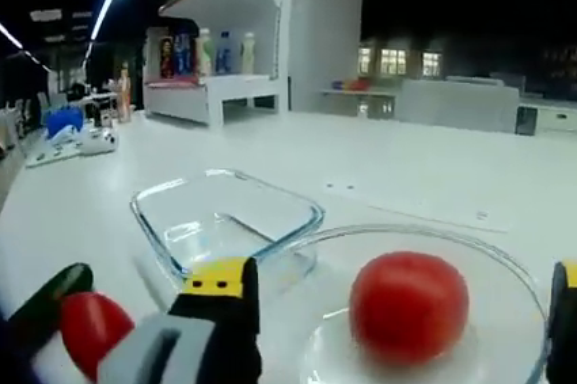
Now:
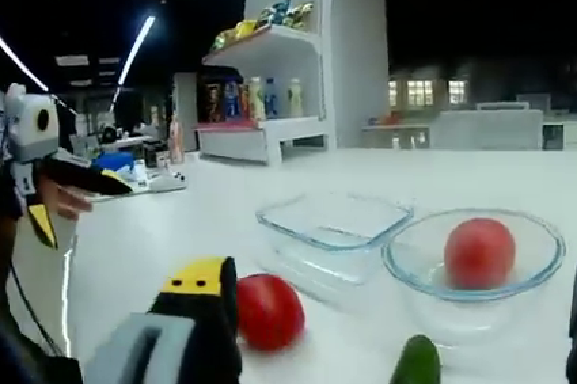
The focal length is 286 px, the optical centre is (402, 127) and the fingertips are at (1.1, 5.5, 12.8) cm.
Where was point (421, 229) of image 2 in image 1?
[333, 246]
